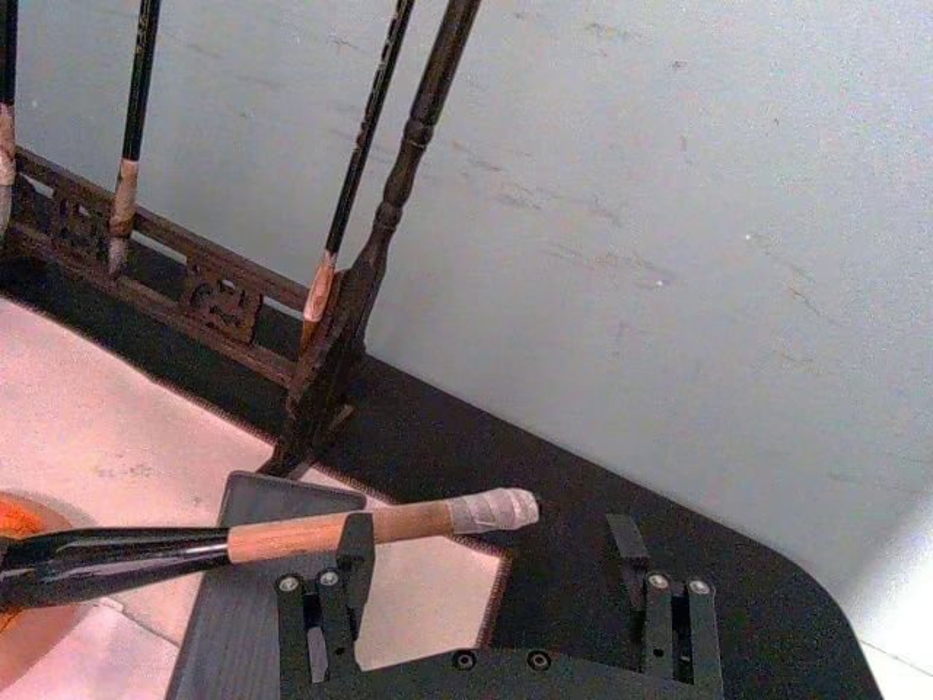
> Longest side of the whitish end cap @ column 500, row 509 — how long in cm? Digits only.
3
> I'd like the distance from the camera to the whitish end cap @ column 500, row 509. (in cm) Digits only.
22
